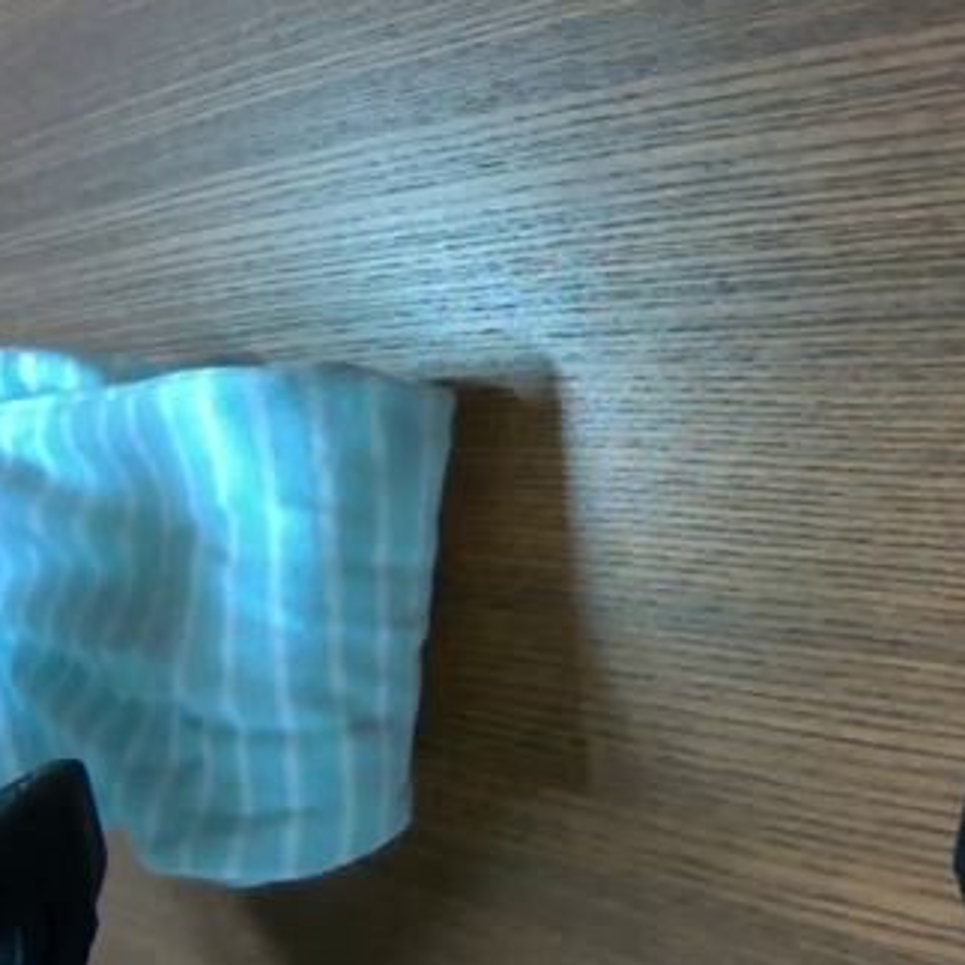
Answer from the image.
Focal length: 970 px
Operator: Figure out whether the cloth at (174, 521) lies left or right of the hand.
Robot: Left.
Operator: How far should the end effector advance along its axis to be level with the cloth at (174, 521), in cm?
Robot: 9.5 cm.
